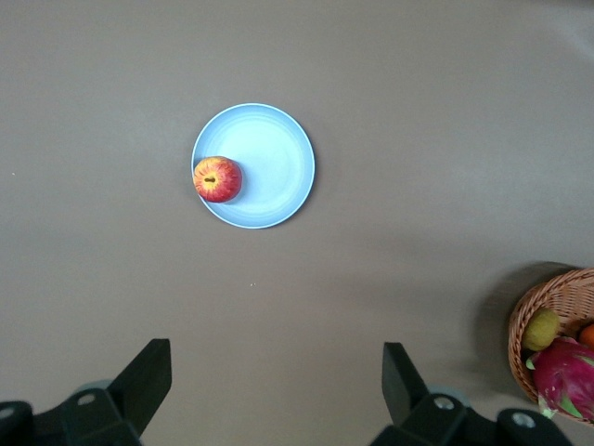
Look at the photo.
Ignoring sideways offset, the apple is ahead of the fingertips along the gripper's pointing direction by 393 millimeters.
Compared with the fingertips, the apple sits off to the side by 115 millimeters to the left.
The up/down offset of the apple from the tool axis, in the end effector's frame, is 108 millimeters up.
